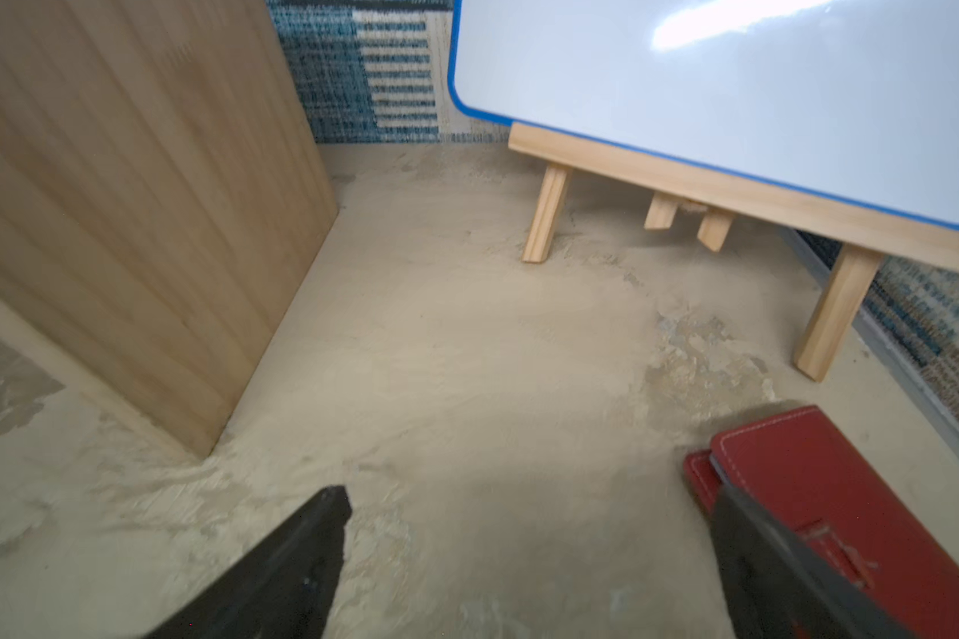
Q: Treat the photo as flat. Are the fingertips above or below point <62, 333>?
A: below
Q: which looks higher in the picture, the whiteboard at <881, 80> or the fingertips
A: the whiteboard at <881, 80>
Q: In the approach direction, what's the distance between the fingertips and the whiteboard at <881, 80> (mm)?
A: 127
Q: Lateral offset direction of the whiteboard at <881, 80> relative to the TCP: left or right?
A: right
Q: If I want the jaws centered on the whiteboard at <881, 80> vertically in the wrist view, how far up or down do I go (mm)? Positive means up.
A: 90
